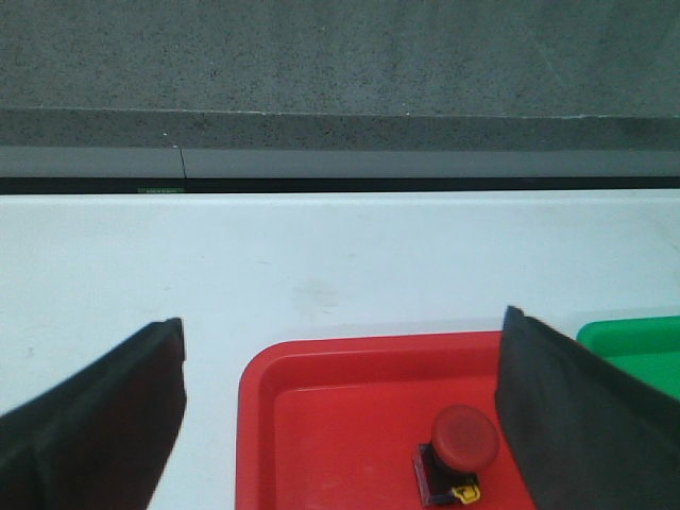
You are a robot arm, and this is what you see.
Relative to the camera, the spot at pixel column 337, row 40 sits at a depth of 21.8 inches.
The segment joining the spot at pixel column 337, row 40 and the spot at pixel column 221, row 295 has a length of 11.6 inches.
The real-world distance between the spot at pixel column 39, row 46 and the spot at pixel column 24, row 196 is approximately 5.5 inches.
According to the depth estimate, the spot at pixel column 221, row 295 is 17.2 inches from the camera.
